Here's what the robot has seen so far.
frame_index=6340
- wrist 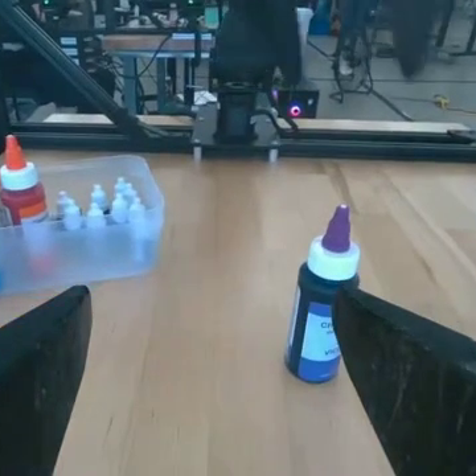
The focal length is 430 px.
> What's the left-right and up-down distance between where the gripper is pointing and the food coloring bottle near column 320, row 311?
right 0.071 meters; down 0.071 meters
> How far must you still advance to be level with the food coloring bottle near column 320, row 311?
0.122 meters
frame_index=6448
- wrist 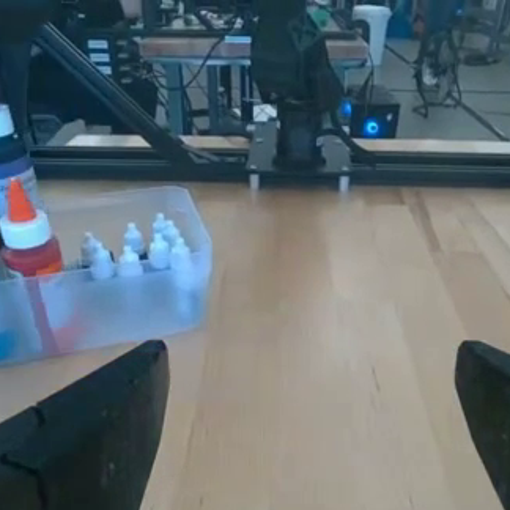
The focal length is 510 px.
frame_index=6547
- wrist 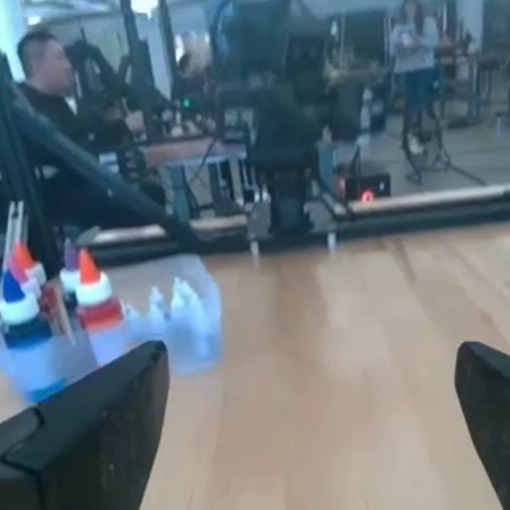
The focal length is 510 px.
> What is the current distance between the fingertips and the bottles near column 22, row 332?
0.346 meters
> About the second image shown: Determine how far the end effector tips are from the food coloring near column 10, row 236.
0.272 meters
